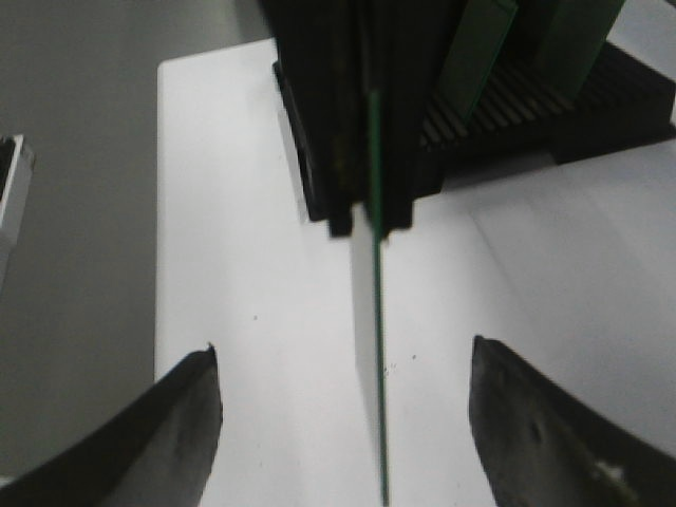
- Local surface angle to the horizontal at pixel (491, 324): 0 degrees
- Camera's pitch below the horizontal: 50 degrees
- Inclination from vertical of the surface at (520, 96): 88 degrees
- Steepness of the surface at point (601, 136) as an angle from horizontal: 81 degrees
